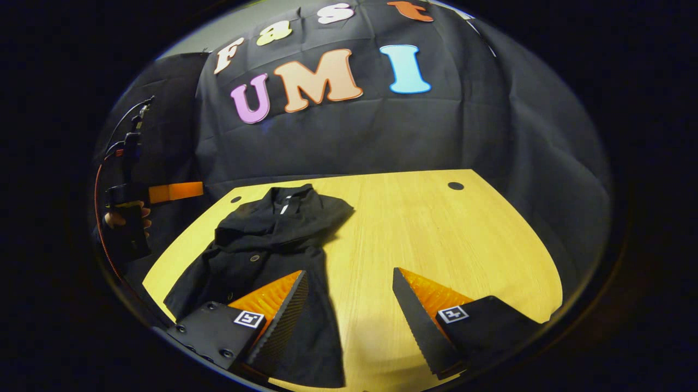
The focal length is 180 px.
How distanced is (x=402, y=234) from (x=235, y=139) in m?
1.05

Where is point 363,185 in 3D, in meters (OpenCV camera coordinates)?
(0.062, -0.107, 0.598)

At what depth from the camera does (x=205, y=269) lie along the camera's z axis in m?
0.30

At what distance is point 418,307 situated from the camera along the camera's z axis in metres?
0.09

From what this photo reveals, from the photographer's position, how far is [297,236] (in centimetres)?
36.9

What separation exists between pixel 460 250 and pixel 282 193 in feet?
1.96

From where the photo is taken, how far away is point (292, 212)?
499mm

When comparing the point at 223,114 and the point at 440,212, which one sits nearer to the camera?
the point at 440,212

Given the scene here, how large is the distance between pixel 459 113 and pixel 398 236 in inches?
25.50

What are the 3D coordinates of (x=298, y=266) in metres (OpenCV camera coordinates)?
(-0.090, 0.115, 0.321)

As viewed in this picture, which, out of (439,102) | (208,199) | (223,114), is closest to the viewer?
(439,102)

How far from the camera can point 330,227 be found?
40.3 centimetres

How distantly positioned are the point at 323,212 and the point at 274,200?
0.23 m

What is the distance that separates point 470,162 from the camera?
623 millimetres

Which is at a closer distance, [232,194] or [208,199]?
[232,194]

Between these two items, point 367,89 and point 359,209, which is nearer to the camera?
point 359,209

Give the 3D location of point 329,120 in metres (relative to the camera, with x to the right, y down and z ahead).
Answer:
(-0.072, -0.461, 0.691)

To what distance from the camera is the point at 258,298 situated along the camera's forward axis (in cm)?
9.3

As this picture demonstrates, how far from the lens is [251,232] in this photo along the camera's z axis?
1.301ft

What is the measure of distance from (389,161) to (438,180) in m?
0.26

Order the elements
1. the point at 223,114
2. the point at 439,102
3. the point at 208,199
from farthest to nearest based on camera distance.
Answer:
1. the point at 208,199
2. the point at 223,114
3. the point at 439,102

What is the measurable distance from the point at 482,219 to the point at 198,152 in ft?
5.43

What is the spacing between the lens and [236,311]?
0.07 meters
